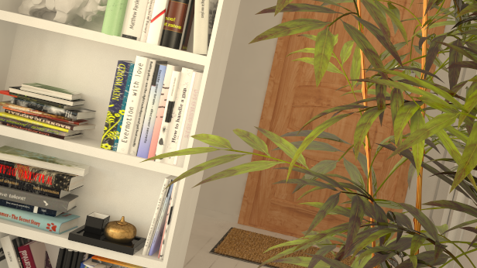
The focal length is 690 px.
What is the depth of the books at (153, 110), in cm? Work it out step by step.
Opposite edges: (162, 63), (141, 157)
Real size ~ 31.2 cm
Size in pixels = sqrt((162 - 141)**2 + (157 - 63)**2) = 96 px
Distance = focal length * real size / size in pixels = 690 * 31.2 / 96 = 224.2 cm
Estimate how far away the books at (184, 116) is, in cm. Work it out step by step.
Opposite edges: (192, 70), (172, 164)
Real size ~ 31.2 cm
Size in pixels = sqrt((192 - 172)**2 + (164 - 70)**2) = 96 px
Distance = focal length * real size / size in pixels = 690 * 31.2 / 96 = 224.2 cm
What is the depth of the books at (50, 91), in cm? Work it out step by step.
Opposite edges: (21, 84), (81, 98)
Real size ~ 20.1 cm
Size in pixels = sqrt((81 - 21)**2 + (98 - 84)**2) = 62 px
Distance = focal length * real size / size in pixels = 690 * 20.1 / 62 = 223.7 cm
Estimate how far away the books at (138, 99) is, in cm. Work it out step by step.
Opposite edges: (146, 58), (124, 154)
Real size ~ 32.7 cm
Size in pixels = sqrt((146 - 124)**2 + (154 - 58)**2) = 98 px
Distance = focal length * real size / size in pixels = 690 * 32.7 / 98 = 230.2 cm
